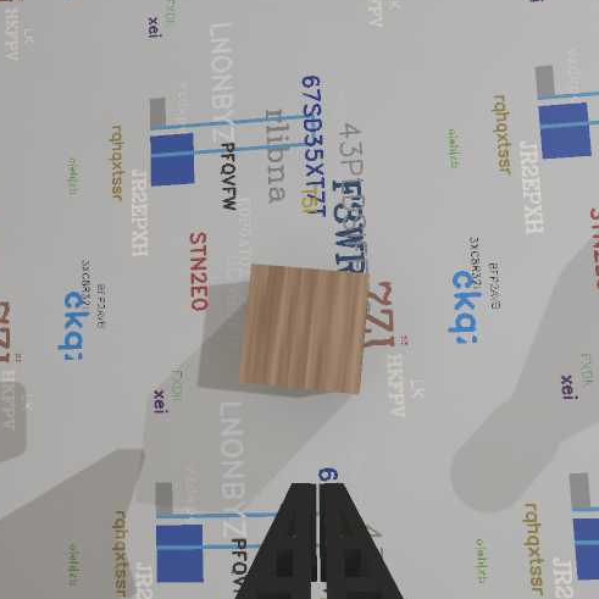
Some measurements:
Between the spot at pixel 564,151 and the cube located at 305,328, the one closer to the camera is the cube located at 305,328.
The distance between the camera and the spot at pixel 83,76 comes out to 0.336 m.
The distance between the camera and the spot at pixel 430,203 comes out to 0.308 m.
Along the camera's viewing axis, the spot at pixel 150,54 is 0.333 m out.
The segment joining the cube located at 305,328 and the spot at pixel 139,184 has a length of 0.135 m.
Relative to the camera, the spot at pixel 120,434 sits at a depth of 0.315 m.
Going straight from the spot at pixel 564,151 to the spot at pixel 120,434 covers 0.270 m.
